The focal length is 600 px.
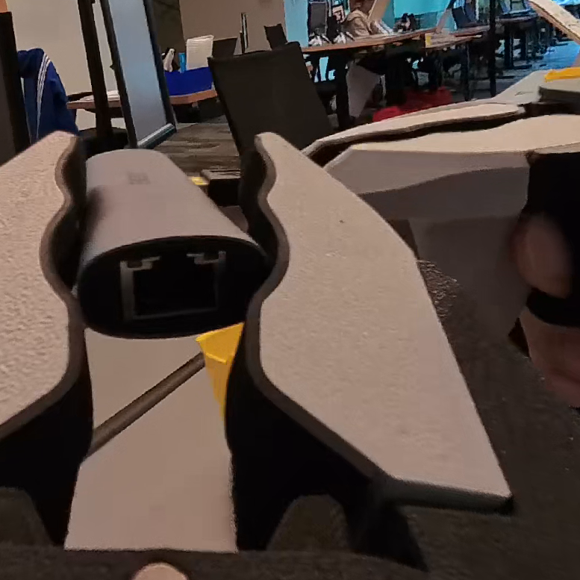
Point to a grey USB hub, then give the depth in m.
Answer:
[168,241], 0.092 m

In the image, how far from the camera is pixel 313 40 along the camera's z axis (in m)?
4.728

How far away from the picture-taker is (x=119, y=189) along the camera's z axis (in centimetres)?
11.8

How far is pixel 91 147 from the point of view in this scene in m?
2.105

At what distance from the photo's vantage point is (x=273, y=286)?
0.090 metres

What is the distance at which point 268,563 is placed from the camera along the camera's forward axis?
0.191 ft

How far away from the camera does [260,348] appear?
8.0cm

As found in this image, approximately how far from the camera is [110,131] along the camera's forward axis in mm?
1992

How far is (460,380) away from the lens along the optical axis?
0.271 feet
